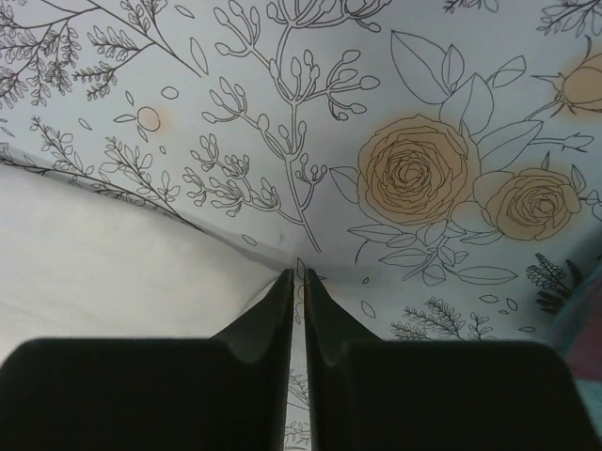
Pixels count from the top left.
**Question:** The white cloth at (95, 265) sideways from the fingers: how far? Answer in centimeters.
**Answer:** The left-right offset of the white cloth at (95, 265) with respect to the end effector is 9.3cm left.

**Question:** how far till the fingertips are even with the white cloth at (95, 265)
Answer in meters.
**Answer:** The remaining forward travel before the fingers are even with the white cloth at (95, 265) is 0.014m.

